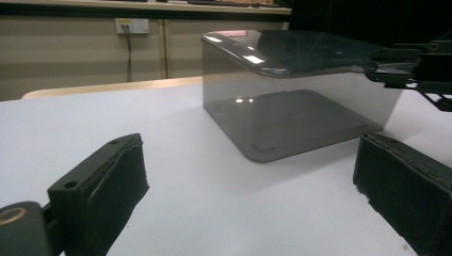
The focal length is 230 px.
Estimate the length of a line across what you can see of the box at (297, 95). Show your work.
Physical size ~ 25.0 cm
Edges: (204, 97), (399, 93)
Size in the image = sqrt((399 - 204)**2 + (97 - 93)**2) = 195 px
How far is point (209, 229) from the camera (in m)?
0.174
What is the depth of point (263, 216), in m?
0.188
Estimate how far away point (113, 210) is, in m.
0.070
